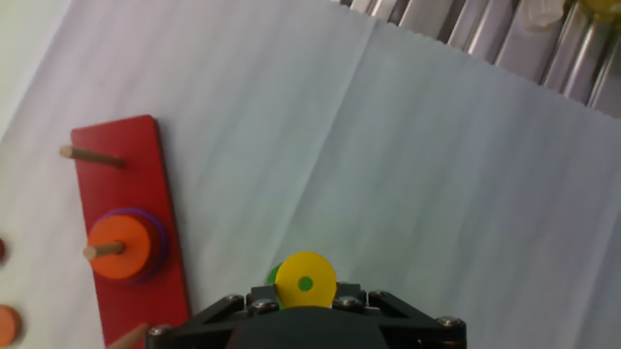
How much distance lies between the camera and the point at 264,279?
12.29 inches

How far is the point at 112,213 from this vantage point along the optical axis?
0.293m

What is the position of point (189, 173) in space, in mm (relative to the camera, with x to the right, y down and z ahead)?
(-90, 2, 319)

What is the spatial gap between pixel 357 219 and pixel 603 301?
186mm

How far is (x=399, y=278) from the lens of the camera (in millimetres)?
313

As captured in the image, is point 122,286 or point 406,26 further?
point 406,26

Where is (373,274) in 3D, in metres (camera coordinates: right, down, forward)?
(0.043, 0.075, 0.313)

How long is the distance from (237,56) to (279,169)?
0.298 ft

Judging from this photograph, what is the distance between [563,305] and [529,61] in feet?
0.591

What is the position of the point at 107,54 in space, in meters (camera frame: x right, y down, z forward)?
(-0.154, -0.086, 0.328)

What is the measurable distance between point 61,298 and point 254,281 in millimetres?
136

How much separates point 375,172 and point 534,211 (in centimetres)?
11.8

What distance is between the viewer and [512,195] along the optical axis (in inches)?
12.62

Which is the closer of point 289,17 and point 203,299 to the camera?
point 203,299

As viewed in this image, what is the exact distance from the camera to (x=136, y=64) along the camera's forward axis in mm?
328

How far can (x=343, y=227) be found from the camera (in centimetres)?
31.6

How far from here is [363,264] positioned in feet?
1.030

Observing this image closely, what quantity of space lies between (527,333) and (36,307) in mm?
347

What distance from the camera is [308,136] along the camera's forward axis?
0.323 m

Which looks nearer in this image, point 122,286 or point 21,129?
point 122,286

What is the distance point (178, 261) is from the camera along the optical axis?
0.302 meters
